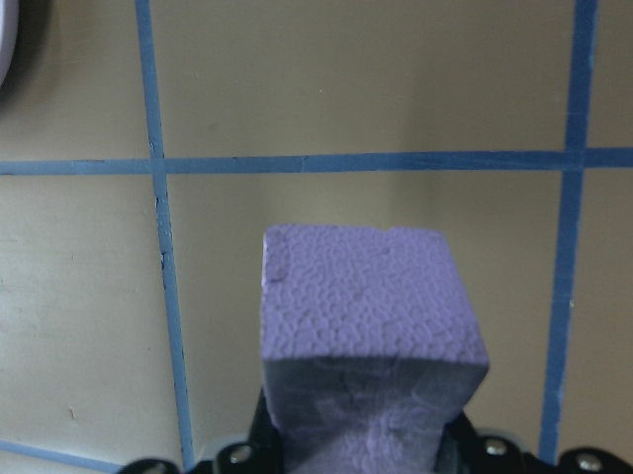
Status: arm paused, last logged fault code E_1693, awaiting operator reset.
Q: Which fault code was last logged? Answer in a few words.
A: Fault code E_1693
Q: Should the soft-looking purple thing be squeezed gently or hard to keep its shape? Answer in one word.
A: Gently
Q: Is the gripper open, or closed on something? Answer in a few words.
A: Closed on the purple object
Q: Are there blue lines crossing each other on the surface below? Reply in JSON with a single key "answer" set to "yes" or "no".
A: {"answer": "yes"}
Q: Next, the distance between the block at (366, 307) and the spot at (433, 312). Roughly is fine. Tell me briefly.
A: Estimated: 18 millimeters.
